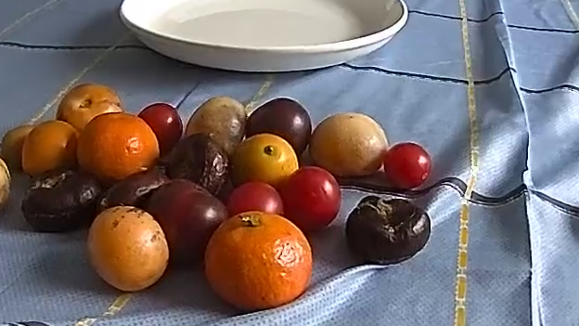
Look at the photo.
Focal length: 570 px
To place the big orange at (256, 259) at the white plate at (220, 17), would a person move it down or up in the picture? up
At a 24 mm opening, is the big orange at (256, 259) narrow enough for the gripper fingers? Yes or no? no
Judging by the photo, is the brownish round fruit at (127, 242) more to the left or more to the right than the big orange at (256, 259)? left
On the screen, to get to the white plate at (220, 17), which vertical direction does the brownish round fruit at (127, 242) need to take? up
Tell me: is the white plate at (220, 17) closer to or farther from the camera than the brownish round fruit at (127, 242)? farther
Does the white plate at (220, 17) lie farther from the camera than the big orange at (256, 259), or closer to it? farther
